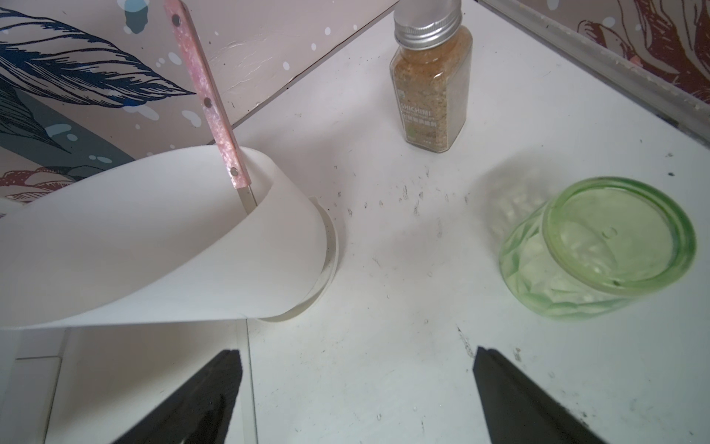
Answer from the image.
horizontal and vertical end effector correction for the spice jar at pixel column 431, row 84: 2.1 inches to the right, then 3.5 inches up
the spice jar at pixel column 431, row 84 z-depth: 7.1 inches
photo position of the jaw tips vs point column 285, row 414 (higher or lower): higher
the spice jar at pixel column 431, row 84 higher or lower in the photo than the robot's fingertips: higher
